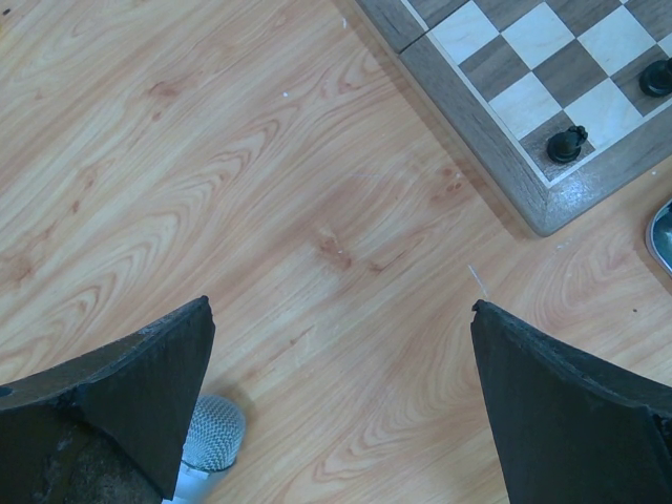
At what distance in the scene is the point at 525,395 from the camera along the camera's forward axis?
4.12 inches

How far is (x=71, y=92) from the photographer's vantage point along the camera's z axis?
1.199ft

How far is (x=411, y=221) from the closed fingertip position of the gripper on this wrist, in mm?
162

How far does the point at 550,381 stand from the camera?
0.092 m

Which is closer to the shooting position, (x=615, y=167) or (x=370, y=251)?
(x=615, y=167)

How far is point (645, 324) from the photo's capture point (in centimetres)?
26.4

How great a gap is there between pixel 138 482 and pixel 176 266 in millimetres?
254

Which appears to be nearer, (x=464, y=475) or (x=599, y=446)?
(x=599, y=446)

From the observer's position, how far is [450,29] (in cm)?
27.6

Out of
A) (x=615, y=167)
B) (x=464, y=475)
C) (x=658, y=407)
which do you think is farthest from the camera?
(x=464, y=475)

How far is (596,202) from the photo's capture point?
0.830ft

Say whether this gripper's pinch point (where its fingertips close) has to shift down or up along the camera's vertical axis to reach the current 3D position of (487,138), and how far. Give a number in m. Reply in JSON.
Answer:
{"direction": "up", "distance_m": 0.086}

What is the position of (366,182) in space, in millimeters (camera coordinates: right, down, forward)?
(21, -47, 308)

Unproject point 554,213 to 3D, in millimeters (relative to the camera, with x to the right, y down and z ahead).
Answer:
(125, -22, 256)

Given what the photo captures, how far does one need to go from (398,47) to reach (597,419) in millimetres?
260

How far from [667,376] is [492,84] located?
201 mm

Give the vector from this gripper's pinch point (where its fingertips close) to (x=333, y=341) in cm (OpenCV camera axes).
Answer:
(-0.4, 4.1, 15.6)

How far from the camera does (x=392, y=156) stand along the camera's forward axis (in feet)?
1.000

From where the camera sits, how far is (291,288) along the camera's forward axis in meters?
0.314

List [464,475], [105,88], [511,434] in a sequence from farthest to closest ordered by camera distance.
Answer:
[105,88] → [464,475] → [511,434]

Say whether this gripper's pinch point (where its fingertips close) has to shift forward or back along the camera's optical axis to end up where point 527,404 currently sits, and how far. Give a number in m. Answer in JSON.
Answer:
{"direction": "back", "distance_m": 0.046}

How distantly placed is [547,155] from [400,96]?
104 mm

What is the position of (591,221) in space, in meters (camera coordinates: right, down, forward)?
(0.157, -0.019, 0.274)

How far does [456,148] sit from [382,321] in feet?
0.405

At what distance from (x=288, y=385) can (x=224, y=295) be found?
0.256 ft

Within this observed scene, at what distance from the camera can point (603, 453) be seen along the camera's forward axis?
0.240 ft

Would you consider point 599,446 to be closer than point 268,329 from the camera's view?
Yes
